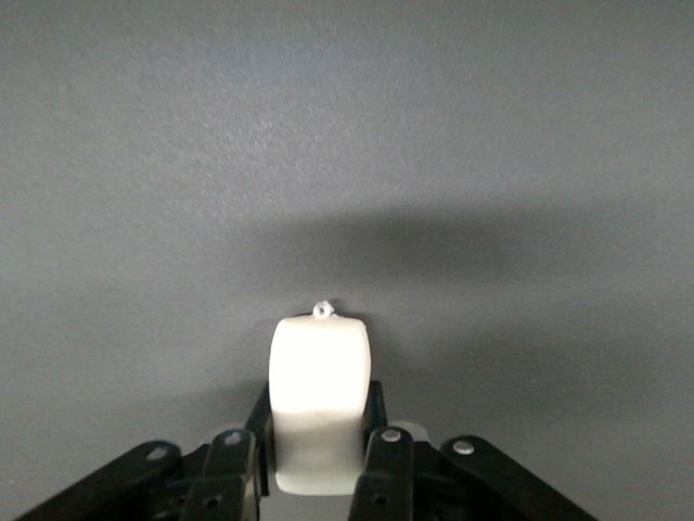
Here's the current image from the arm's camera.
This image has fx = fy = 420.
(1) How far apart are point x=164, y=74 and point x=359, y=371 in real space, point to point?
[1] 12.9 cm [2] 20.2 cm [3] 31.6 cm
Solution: 1
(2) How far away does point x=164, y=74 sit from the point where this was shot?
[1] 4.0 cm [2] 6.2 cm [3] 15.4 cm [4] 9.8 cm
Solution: 3
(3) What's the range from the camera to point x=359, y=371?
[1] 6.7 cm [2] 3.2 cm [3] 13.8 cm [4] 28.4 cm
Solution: 3
